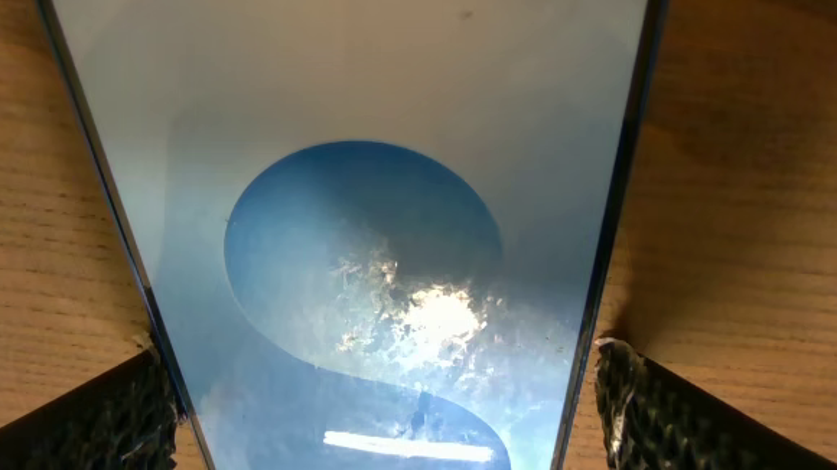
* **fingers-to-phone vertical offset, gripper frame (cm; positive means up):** 6
